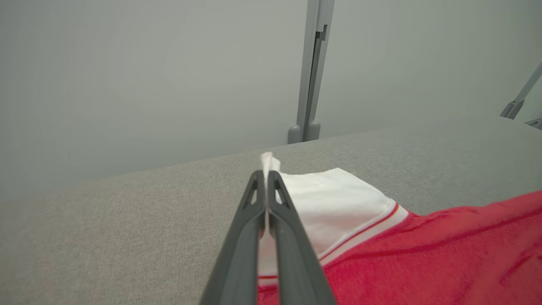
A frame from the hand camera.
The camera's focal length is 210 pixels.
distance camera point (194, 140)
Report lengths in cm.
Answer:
approx. 54.7 centimeters
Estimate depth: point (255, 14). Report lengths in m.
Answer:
approx. 0.417 meters
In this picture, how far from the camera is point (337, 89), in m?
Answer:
approx. 0.598 meters
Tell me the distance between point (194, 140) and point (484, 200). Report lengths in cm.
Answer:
approx. 56.2 centimeters
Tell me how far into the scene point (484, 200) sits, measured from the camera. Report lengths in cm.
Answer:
approx. 26.0 centimeters
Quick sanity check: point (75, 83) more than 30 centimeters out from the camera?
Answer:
yep
